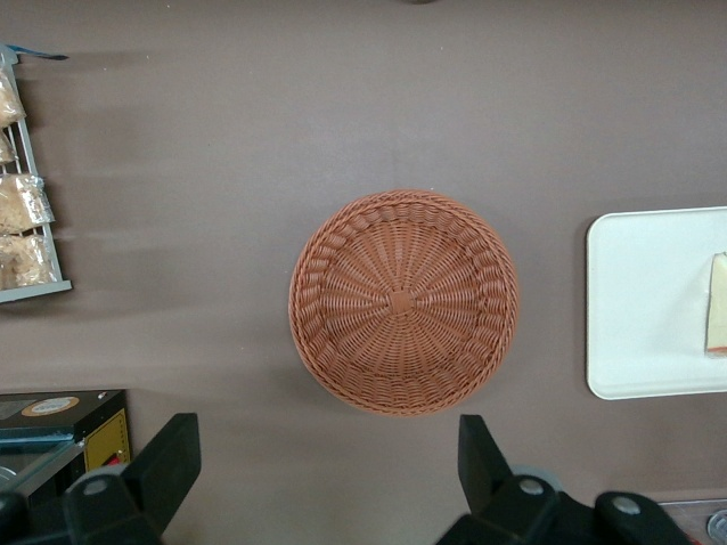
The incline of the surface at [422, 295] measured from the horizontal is 1°.
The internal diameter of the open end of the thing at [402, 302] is 273 mm.
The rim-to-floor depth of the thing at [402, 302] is 43 mm.
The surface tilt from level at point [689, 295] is 0°.
